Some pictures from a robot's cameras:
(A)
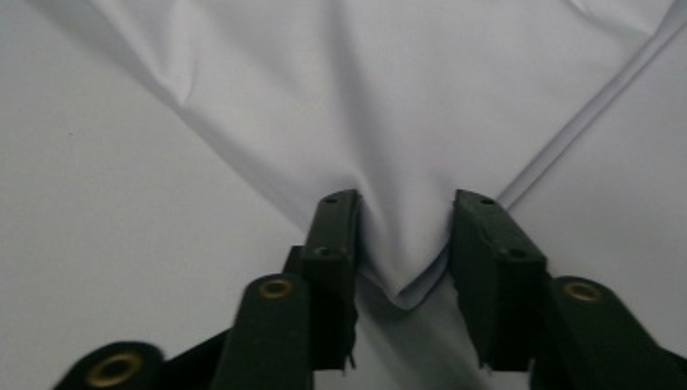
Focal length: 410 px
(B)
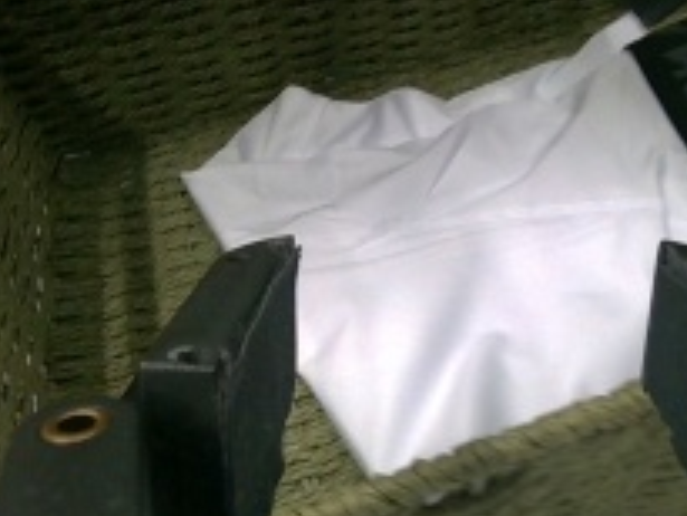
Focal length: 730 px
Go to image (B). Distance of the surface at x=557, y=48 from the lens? 0.370 meters
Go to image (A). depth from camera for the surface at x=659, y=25 0.137 meters
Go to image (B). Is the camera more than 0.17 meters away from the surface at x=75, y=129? Yep
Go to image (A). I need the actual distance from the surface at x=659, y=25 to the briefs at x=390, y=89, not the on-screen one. 0.106 meters
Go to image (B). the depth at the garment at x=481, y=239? 0.290 meters
